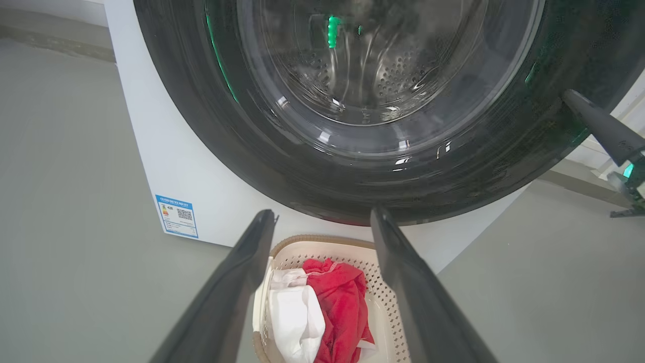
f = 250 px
Input: Quick one: the spot at pixel x=293, y=167 nearer the lens than the spot at pixel x=323, y=266?
[a] No
[b] Yes
Output: [b] Yes
Input: Camera-to-washing machine located at x=151, y=151 range?
[a] 37.8 centimeters
[b] 23.3 centimeters
Output: [a] 37.8 centimeters
Input: Who is nearer to the camera, the spot at pixel x=273, y=178 or the spot at pixel x=107, y=250?
[a] the spot at pixel x=273, y=178
[b] the spot at pixel x=107, y=250
Output: [a] the spot at pixel x=273, y=178
Input: The spot at pixel x=185, y=19 is it farther from camera than the spot at pixel x=508, y=263?
[a] No
[b] Yes
Output: [a] No
Input: From where this photo was taken, how far away is the spot at pixel x=184, y=229?
[a] 34.1 centimeters
[b] 49.9 centimeters
Output: [b] 49.9 centimeters
